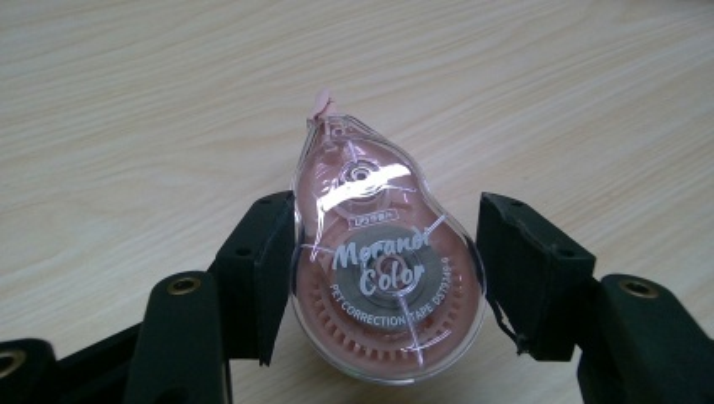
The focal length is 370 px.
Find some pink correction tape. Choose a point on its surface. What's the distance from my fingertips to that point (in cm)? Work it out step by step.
Where the fingertips would meet: at (390, 223), depth ≈ 11.2 cm
Pink correction tape: at (388, 281), depth ≈ 7.8 cm
Forward = object depth - fingertip depth = 7.8 - 11.2 = -3.4 cm
Right of the fingertips ≈ -0.4 cm
Down from the fingertips ≈ 1.1 cm
Distance = √(forward² + right² + down²) = √((-3.4)² + (-0.4)² + 1.1²) = 3.6 cm
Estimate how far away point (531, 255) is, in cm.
7.5
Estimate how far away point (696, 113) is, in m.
0.19
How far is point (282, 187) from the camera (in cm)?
15.7
